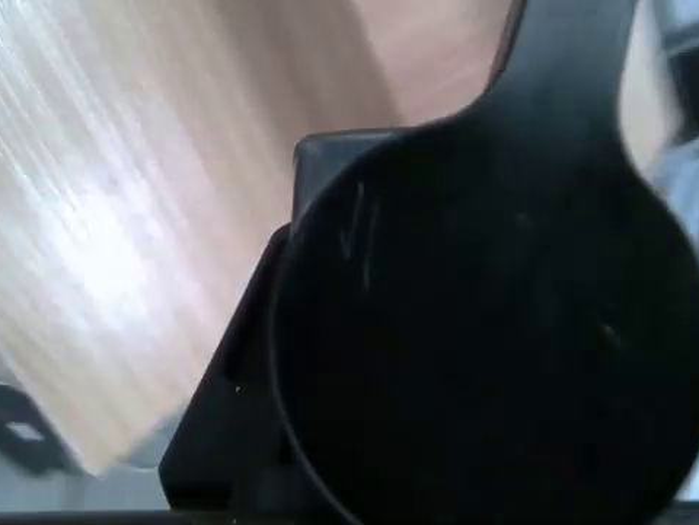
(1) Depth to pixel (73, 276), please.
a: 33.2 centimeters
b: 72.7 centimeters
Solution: a
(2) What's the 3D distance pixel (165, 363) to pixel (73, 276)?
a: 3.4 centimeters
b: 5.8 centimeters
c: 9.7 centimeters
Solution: c
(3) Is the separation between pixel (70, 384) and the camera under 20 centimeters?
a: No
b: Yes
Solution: a
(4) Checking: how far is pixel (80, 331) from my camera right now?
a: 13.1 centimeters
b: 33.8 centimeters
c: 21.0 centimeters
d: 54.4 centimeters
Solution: b
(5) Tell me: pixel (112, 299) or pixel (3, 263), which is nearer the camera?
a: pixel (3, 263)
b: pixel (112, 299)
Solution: a
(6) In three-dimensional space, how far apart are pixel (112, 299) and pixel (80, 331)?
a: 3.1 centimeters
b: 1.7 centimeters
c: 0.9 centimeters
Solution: a
